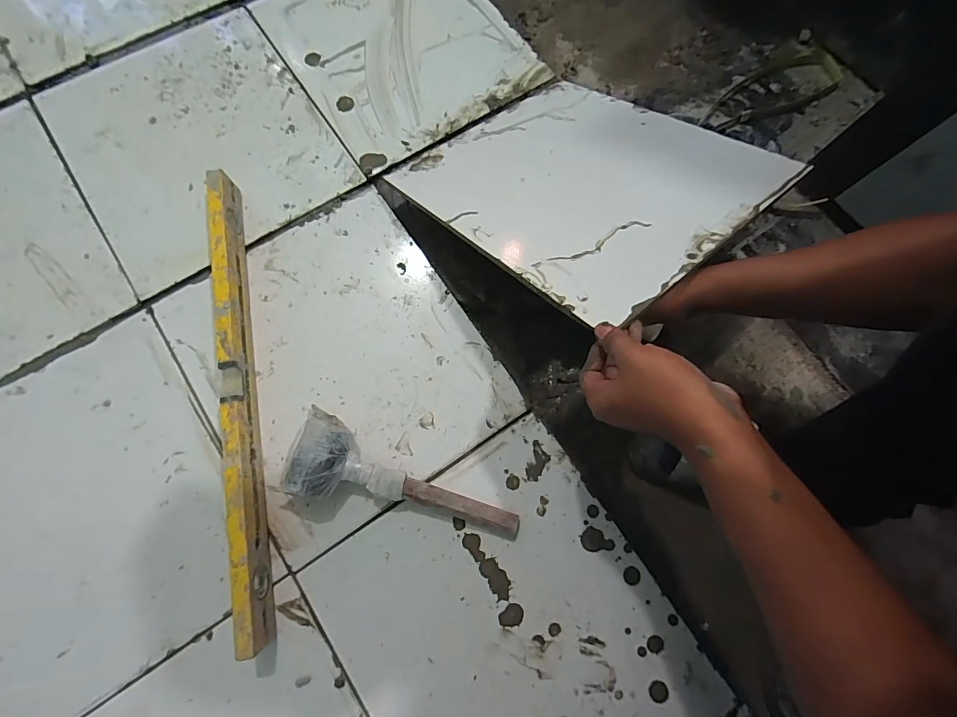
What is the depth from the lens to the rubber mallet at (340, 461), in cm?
49.4
